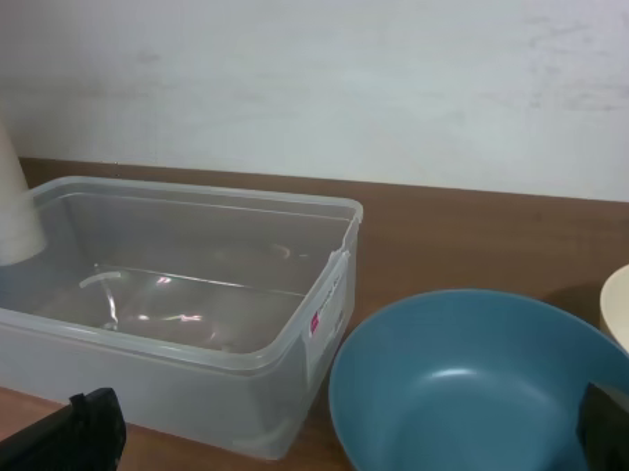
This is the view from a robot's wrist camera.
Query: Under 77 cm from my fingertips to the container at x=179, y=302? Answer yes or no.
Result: Yes.
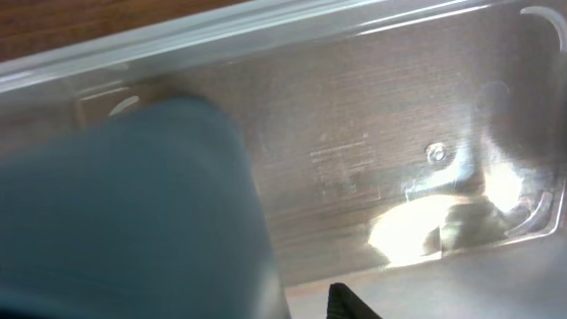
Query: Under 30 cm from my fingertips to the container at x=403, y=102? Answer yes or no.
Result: Yes.
